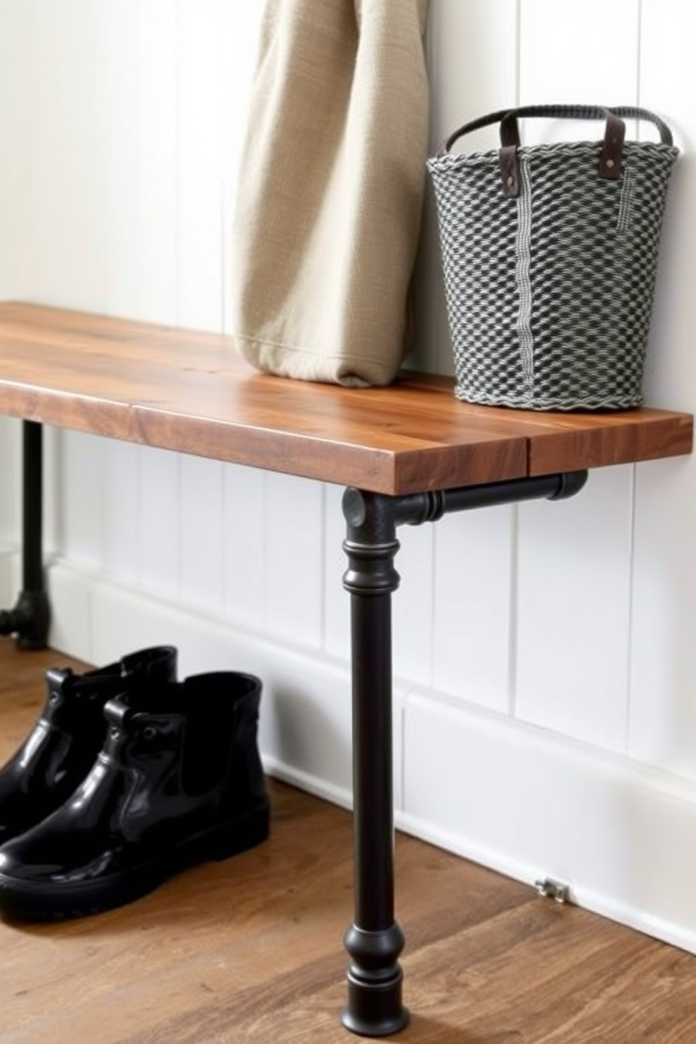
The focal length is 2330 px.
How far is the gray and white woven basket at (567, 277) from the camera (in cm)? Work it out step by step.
Endpoints: (552, 104), (552, 411)
Actual size ≈ 24.6 cm
Size in pixels = 411 − 104 = 307 px
Distance = focal length × actual size / size in pixels = 2330 × 24.6 / 307 = 186.7 cm
